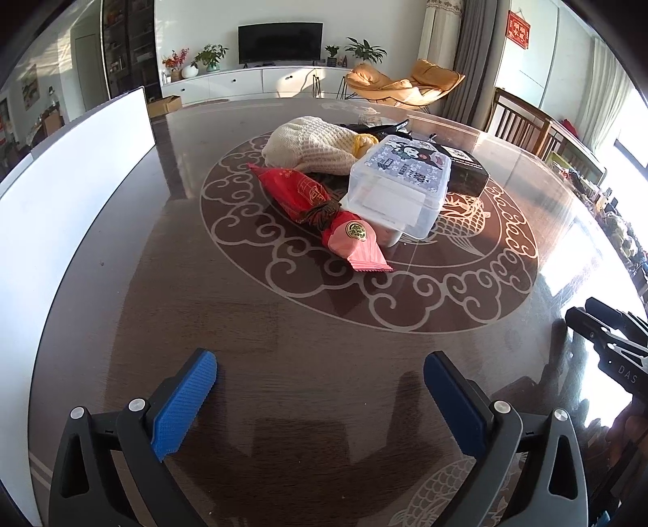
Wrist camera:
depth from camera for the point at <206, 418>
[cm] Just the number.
9.7
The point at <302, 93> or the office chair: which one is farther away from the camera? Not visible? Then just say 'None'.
None
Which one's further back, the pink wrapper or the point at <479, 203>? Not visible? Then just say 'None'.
point at <479, 203>
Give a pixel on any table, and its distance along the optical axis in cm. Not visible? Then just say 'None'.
<283, 384>, 11.1 cm
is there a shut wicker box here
No
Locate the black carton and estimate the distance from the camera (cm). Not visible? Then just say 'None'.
<465, 166>, 20.4 cm
